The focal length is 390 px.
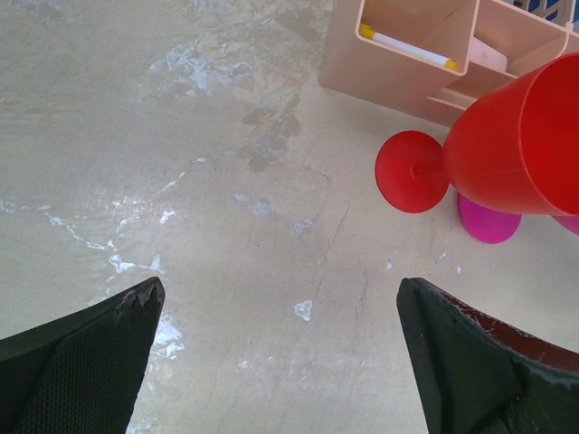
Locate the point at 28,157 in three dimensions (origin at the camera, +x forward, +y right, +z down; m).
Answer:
(0.285, -0.186, -0.042)

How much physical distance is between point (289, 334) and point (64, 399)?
0.243 m

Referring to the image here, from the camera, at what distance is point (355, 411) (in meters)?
0.330

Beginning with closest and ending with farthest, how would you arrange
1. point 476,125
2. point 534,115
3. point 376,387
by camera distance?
point 476,125 → point 534,115 → point 376,387

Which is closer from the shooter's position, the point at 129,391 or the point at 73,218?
the point at 129,391

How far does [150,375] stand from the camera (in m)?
0.298

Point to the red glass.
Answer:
(544,136)

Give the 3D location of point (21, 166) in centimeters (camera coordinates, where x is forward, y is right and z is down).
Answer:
(28.4, -19.1, -3.6)

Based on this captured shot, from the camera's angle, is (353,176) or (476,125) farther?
(353,176)

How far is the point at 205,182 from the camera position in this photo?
31.0cm

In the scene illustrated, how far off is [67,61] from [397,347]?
0.350m

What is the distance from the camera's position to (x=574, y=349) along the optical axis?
38.0cm

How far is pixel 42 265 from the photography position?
0.936 ft

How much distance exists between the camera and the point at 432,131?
35.2cm

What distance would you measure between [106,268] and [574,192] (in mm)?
315

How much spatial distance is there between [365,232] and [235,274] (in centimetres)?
11.6

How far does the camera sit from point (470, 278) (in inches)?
14.04

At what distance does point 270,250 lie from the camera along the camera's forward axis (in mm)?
319
